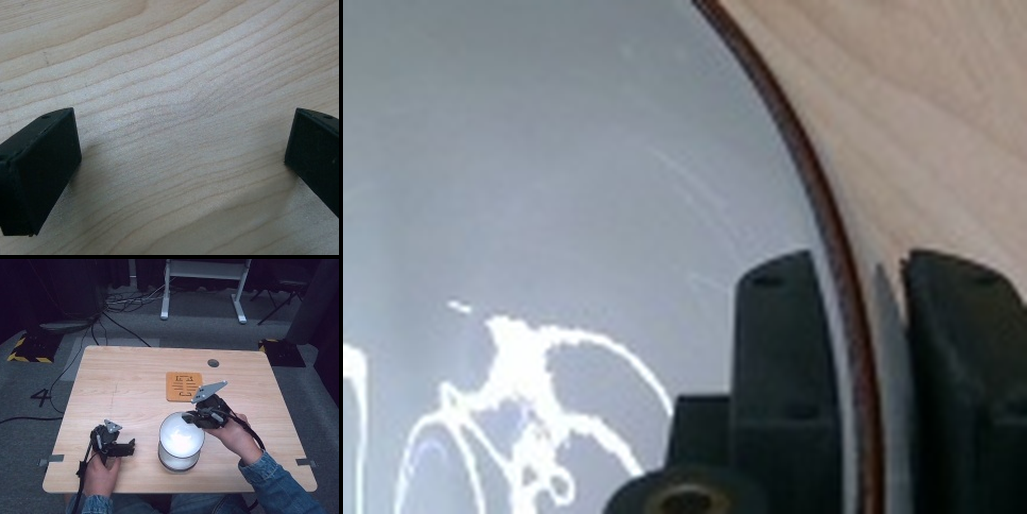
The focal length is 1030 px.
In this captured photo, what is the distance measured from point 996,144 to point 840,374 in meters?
0.210

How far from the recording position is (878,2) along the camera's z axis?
29.6cm

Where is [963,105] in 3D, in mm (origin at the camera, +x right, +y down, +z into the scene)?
(78, -42, 280)

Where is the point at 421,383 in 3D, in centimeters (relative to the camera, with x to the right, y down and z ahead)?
(-4.6, 2.2, 18.6)

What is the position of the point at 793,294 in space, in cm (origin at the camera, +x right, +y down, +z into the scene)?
(1.0, 0.4, 9.5)

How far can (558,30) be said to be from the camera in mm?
144

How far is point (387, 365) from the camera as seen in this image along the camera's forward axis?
18.6 centimetres

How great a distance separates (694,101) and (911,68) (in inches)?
6.57

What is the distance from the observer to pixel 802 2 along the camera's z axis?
0.298 metres

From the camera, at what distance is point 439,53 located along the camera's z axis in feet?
0.525

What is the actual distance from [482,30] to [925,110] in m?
0.161

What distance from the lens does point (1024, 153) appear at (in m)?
0.273

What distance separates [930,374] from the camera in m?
0.088

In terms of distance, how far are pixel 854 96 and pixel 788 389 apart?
0.707ft

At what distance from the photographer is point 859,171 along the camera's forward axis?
0.275 m

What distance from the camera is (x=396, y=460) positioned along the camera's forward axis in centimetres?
18.7
